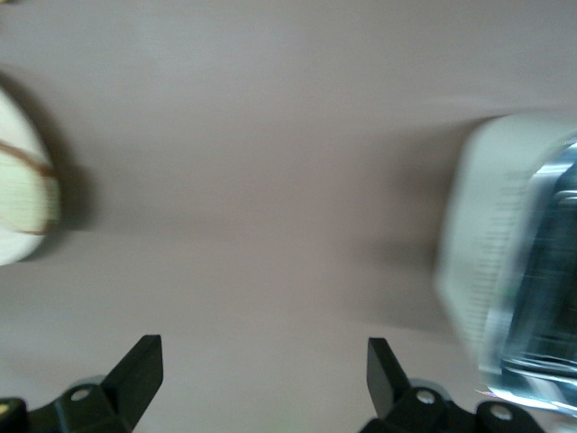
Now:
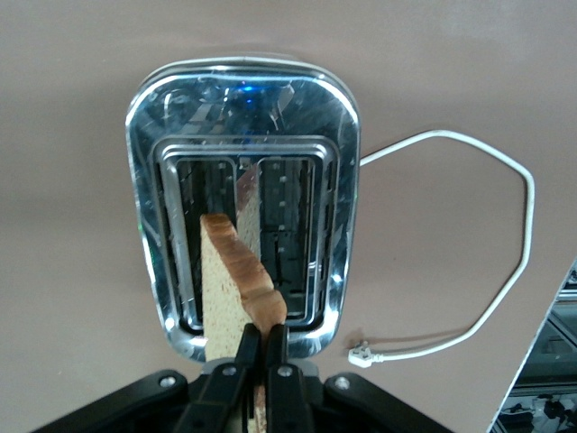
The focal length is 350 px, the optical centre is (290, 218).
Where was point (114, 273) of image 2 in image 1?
[347, 301]
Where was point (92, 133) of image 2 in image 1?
[373, 173]
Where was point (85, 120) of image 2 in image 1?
[371, 161]
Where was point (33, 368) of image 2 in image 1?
[243, 378]
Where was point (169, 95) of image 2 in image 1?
out of view
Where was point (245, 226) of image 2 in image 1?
out of view
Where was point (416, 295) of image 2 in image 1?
out of view
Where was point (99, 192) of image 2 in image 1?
[361, 225]
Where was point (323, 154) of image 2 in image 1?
out of view
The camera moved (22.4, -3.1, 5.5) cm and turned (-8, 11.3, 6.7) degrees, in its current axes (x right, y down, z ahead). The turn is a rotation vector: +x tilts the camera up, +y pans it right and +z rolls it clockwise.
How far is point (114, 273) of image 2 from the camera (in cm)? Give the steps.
In image 1: (347, 301)
Lens distortion: small
With the camera's turn undone = (347, 301) rotated by (8, -11.3, -6.7) degrees = (283, 247)
Shift in x = 283 − 114 = 169 px
Pixels from centre = 283 − 290 = -7 px
Depth = (focal length × move right − pixels from centre × move ahead) / shift = (350 × 22.4 − (-7) × 5.5) / 169 = (7840 − (-38.5)) / 169 = 7878.5 / 169 = 46.6 cm
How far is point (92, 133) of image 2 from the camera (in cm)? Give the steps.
In image 1: (373, 173)
Lens distortion: small
With the camera's turn undone = (373, 173) rotated by (8, -11.3, -6.7) degrees = (295, 118)
Shift in x = 295 − 92 = 203 px
Pixels from centre = 295 − 290 = 5 px
Depth = (focal length × move right − pixels from centre × move ahead) / shift = (350 × 22.4 − 5 × 5.5) / 203 = (7840 − 27.5) / 203 = 7812.5 / 203 = 38.5 cm
